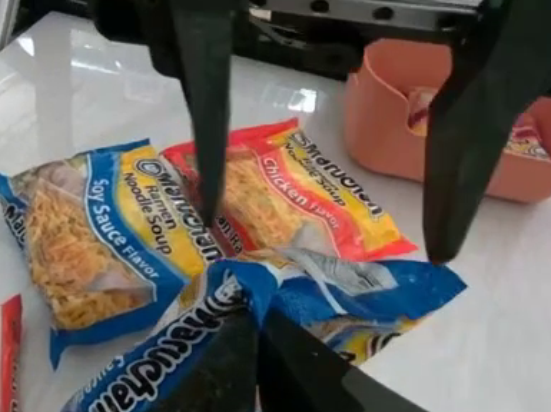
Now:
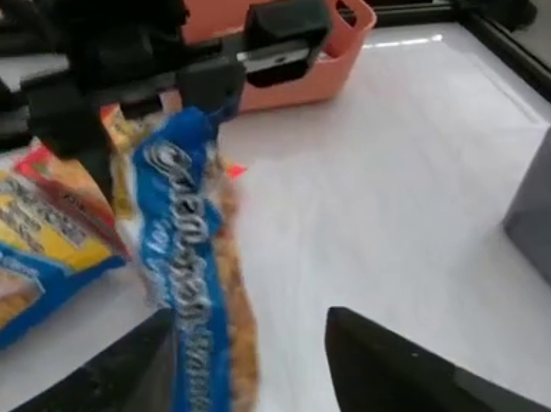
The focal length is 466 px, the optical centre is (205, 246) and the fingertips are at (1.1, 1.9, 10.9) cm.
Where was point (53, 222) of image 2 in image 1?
[190, 226]
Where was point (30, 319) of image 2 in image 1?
[129, 325]
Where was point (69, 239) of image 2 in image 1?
[201, 252]
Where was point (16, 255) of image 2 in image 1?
[140, 247]
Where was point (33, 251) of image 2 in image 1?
[159, 249]
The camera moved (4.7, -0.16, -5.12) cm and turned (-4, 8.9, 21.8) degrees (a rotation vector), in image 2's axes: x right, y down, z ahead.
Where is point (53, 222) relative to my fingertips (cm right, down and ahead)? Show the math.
Match in image 1: (190, 226)
Lens distortion: small
Corrected for the turn = (190, 226) rotated by (4, -8.9, -21.8) degrees = (105, 214)
Disparity in x = 105 - 53 = 52 px
Pixels from centre = 105 - 205 = -100 px
Depth = (focal length * move right - pixels from centre * move ahead) / disparity = (466 * 4.7 - (-100) * (-5.12)) / 52 = (2190.2 - 512) / 52 = 1678.2 / 52 = 32.3 cm
Right of the camera = (x - centre x) * depth / focal length = (53 - 205) * 32.3 / 466 = -10.5 cm
Down from the camera = (y - centre y) * depth / focal length = (222 - 246) * 32.3 / 466 = -1.7 cm
Offset = (right, down, depth) - fingertips = (-10.5, -1.7, 32.3) - (1.1, 1.9, 10.9) = (-11.6, -3.6, 21.4) cm
Between the fingers? no
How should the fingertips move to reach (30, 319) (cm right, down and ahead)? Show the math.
Match in image 1: (129, 325)
Lens distortion: small
Corrected for the turn = (129, 325) rotated by (4, -8.9, -21.8) degrees = (85, 331)
Disparity in x = 85 - 30 = 55 px
Pixels from centre = 85 - 205 = -120 px
Depth = (focal length * move right - pixels from centre * move ahead) / disparity = (466 * 4.7 - (-120) * (-5.12)) / 55 = (2190.2 - 614.4) / 55 = 1575.8 / 55 = 28.7 cm
Right of the camera = (x - centre x) * depth / focal length = (30 - 205) * 28.7 / 466 = -10.8 cm
Down from the camera = (y - centre y) * depth / focal length = (319 - 246) * 28.7 / 466 = 4.5 cm
Offset = (right, down, depth) - fingertips = (-10.8, 4.5, 28.7) - (1.1, 1.9, 10.9) = (-11.9, 2.6, 17.8) cm
Between the fingers? no
